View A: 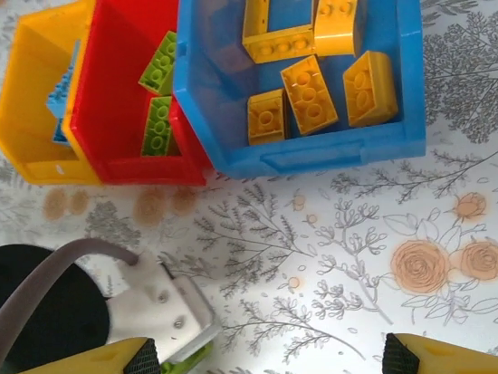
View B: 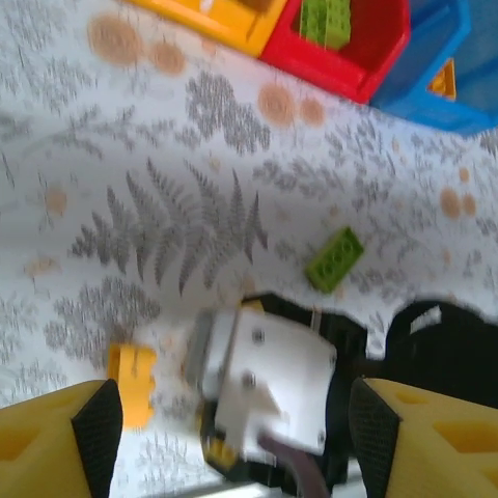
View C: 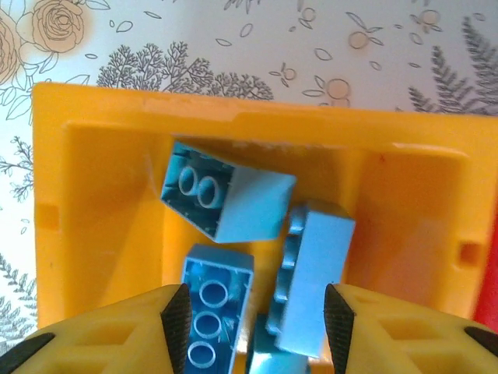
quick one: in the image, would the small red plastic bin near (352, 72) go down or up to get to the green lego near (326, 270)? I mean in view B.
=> Down.
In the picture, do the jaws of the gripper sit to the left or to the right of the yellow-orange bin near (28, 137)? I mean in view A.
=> Right.
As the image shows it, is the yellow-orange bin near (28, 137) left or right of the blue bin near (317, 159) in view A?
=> Left.
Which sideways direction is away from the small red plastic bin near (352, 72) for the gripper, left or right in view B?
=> Left.
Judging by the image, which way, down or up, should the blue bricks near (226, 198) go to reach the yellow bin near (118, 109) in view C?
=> Up.
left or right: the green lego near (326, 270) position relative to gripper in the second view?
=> Right.
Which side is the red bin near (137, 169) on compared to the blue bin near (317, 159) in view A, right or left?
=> Left.
